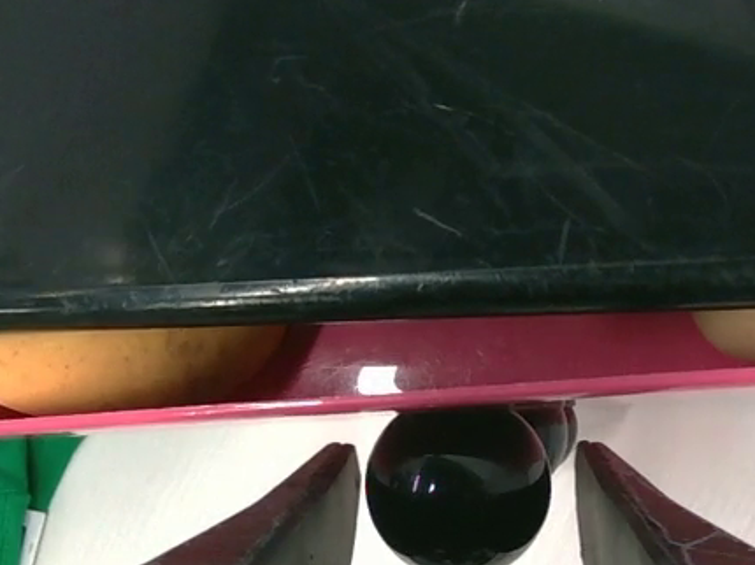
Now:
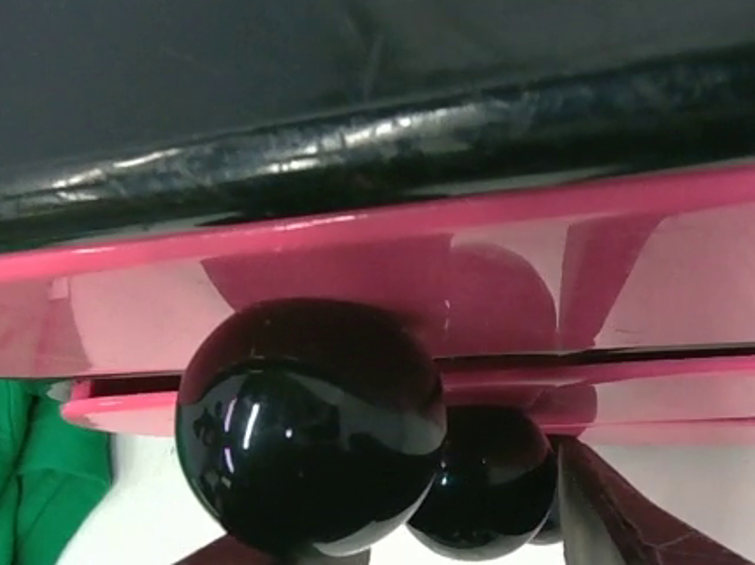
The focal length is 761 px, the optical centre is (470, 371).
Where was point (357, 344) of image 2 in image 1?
moved
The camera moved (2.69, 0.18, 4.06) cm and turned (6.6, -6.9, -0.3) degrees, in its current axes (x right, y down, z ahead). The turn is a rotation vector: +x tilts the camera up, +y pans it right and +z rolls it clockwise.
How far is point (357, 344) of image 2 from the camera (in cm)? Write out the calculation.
Match in image 1: it moved, so can't triangulate
Estimated depth ≈ 8.3 cm
